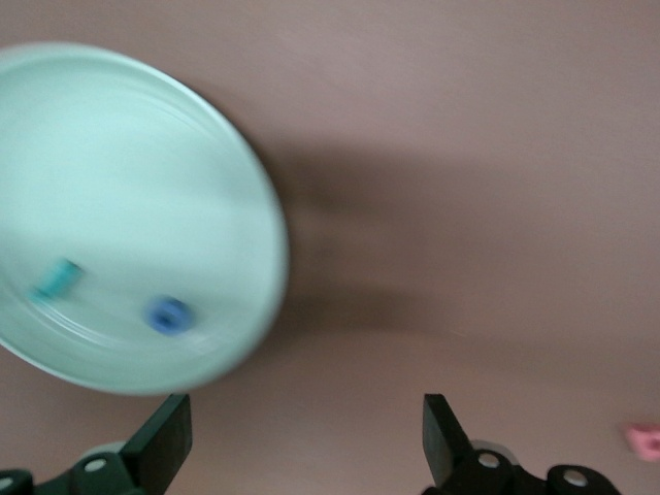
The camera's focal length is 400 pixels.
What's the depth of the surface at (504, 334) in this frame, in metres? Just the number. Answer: 0.266
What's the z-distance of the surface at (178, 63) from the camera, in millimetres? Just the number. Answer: 213
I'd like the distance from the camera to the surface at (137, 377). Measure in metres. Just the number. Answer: 0.257
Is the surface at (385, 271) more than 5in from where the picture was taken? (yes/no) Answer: yes
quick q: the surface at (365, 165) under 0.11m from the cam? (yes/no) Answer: no
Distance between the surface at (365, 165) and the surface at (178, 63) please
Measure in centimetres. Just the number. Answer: 11.5
